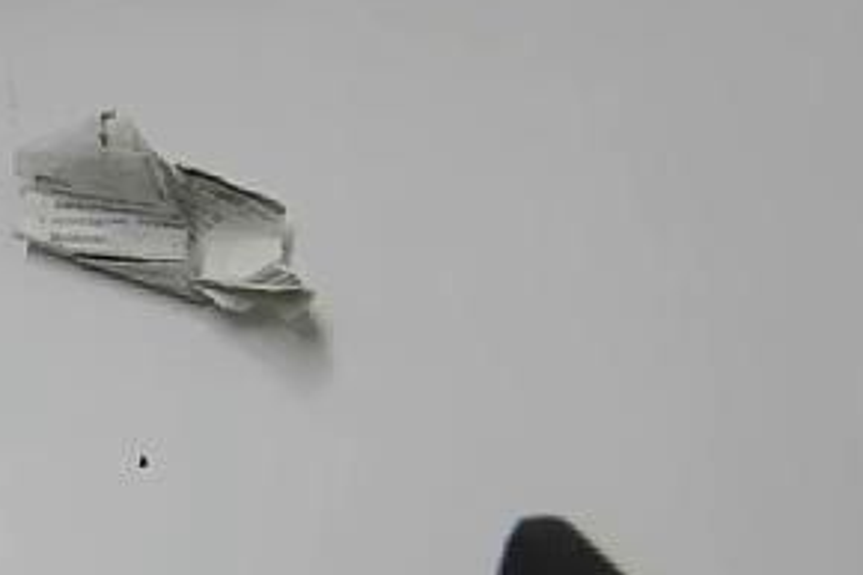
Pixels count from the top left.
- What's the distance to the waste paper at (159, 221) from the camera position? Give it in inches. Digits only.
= 15.2
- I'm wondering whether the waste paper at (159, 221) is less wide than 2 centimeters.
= no
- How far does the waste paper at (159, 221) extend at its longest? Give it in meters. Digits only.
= 0.079
